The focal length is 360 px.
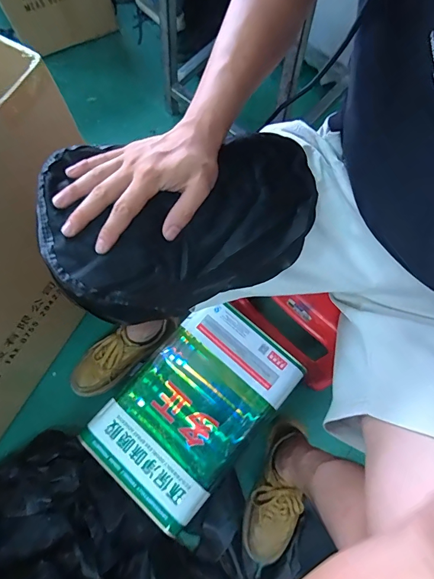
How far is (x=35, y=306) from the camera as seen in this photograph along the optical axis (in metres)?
0.695

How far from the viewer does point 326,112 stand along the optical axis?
96.8 centimetres

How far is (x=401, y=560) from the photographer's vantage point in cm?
26.6

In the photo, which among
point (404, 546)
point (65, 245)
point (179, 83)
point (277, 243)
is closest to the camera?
point (404, 546)

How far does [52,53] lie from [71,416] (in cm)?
106.9

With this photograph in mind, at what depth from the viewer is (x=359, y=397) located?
45.8cm

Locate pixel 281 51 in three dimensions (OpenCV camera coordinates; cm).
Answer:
(7.4, -27.1, 40.9)

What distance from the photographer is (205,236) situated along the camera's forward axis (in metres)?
0.401

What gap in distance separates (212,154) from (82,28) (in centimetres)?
104.9

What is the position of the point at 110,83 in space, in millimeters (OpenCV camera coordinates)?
(-323, -625, 1093)

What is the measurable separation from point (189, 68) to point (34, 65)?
670mm

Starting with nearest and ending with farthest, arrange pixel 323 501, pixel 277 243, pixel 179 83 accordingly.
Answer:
pixel 277 243 → pixel 323 501 → pixel 179 83

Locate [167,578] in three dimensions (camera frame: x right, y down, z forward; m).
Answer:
(-0.096, 0.563, 0.710)

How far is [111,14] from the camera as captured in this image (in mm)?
1127

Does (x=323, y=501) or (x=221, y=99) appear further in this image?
(x=323, y=501)

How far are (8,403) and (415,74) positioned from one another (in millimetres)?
876

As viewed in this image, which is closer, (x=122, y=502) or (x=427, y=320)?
(x=427, y=320)

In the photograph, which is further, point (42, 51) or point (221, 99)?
point (42, 51)

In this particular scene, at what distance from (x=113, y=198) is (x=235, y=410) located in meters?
0.421

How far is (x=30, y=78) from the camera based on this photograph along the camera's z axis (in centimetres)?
45.5

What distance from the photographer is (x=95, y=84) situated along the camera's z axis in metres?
1.089

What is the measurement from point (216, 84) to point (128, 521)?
73.3 cm

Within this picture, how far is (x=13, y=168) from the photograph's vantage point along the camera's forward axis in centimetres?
46.5
